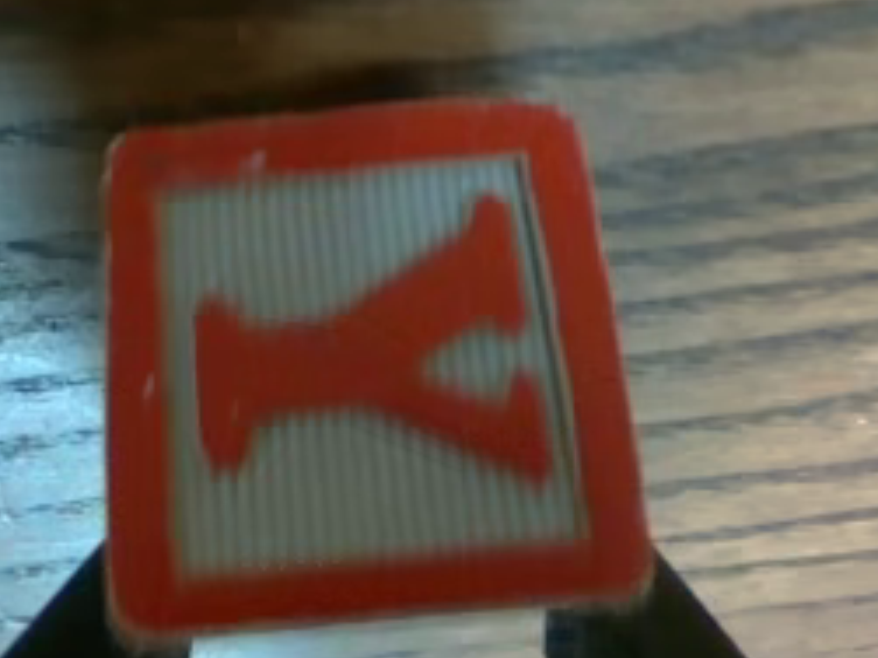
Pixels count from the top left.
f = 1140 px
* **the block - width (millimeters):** 31
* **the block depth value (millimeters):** 67
